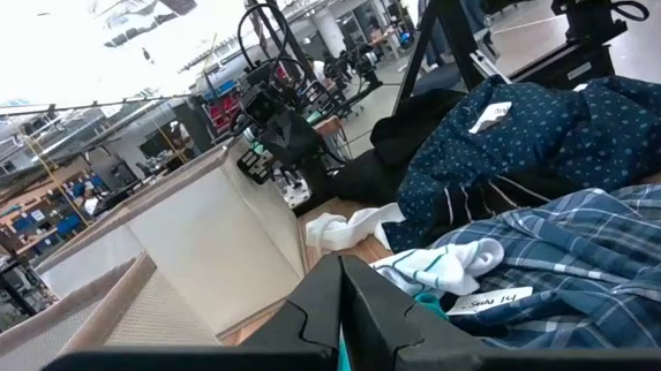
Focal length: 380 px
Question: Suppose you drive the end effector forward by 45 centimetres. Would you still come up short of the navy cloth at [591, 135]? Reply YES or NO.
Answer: NO.

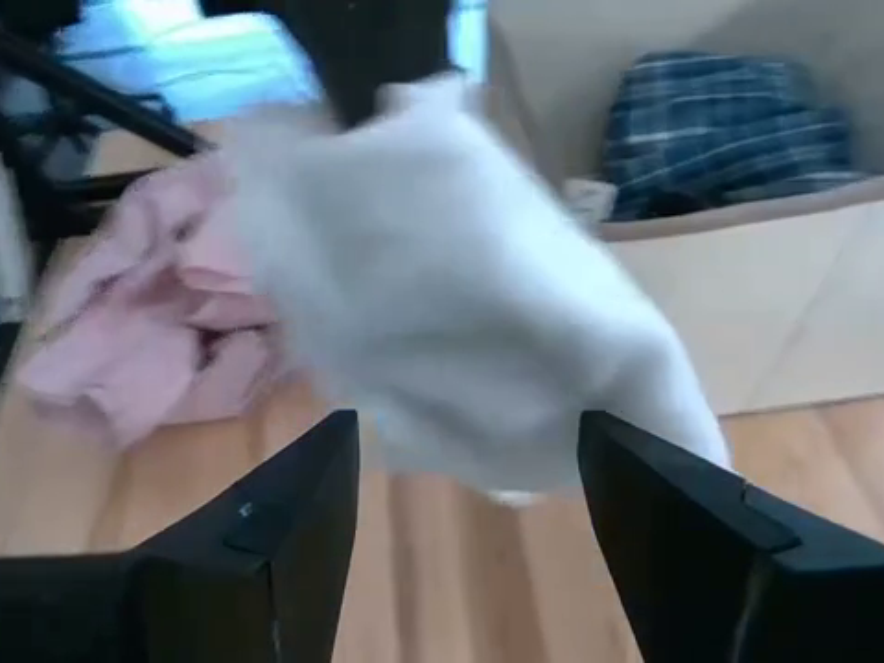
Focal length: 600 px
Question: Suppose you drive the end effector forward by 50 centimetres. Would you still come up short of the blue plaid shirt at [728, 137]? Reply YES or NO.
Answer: NO.

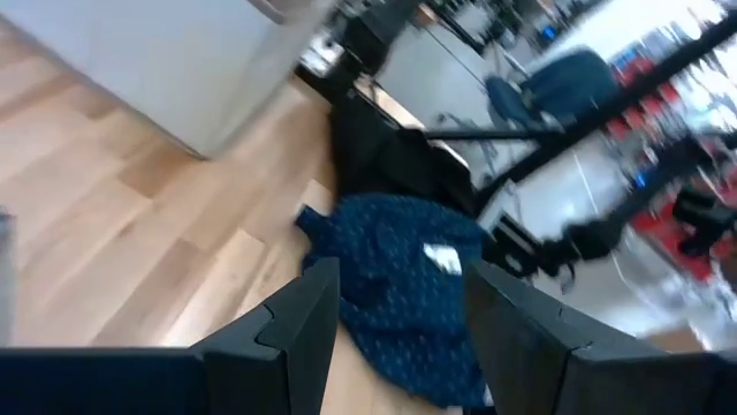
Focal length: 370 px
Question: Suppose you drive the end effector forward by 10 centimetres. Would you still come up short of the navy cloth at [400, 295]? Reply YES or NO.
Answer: YES.

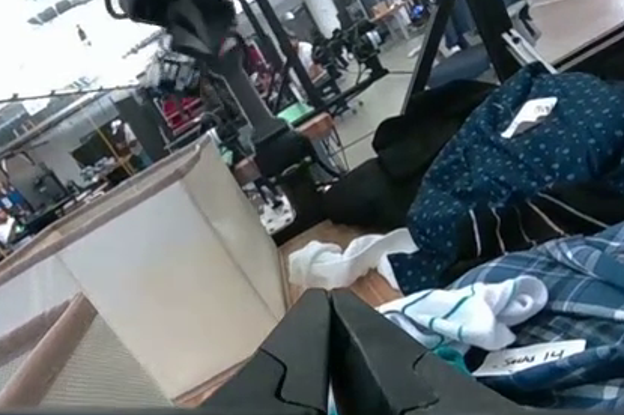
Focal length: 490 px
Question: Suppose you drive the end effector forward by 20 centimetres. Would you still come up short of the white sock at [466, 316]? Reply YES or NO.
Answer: NO.

